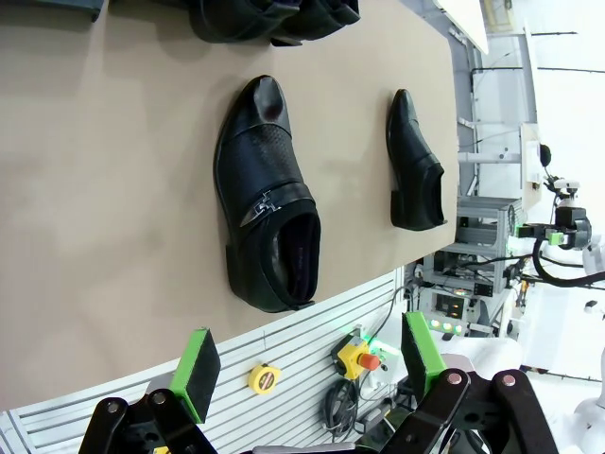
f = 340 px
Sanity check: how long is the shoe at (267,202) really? 10.2 in
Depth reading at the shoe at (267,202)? 13.6 in
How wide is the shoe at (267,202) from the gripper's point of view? 3.9 in
